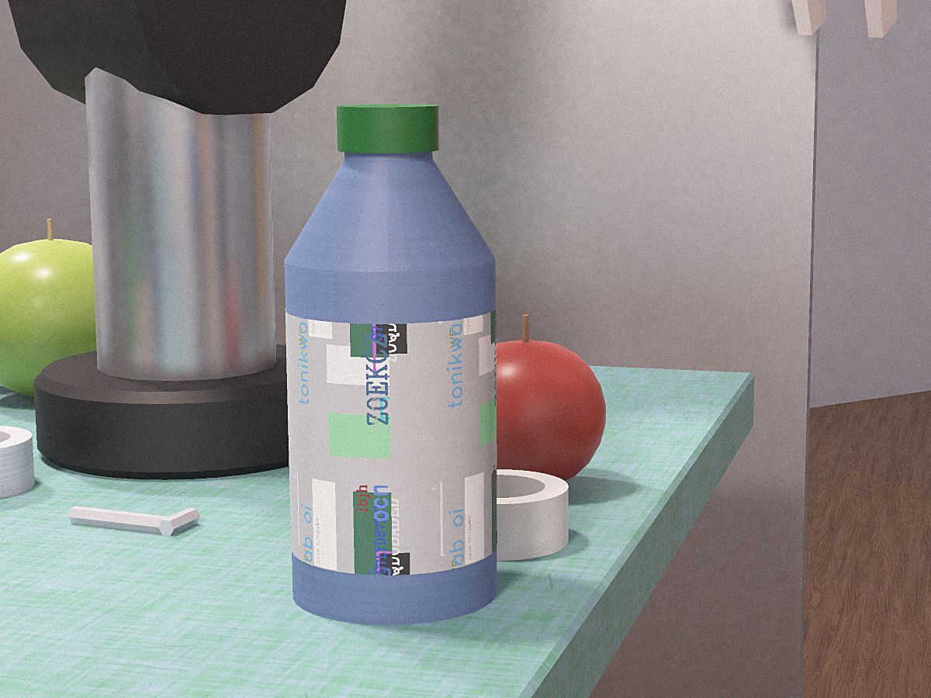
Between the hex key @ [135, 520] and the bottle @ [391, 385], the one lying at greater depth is the hex key.
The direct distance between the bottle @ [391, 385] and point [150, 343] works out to 22.7cm.
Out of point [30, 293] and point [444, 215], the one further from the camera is point [30, 293].
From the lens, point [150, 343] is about 69.3cm away.
